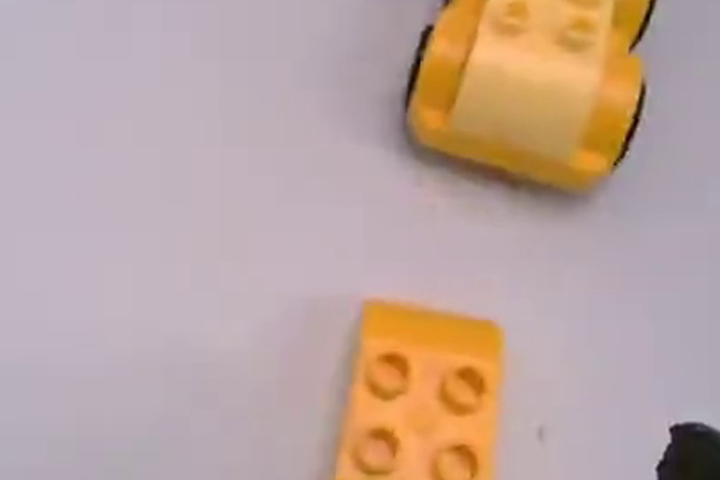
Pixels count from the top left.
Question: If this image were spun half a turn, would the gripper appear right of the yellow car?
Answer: Yes

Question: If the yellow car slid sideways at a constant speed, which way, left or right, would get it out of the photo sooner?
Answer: Right

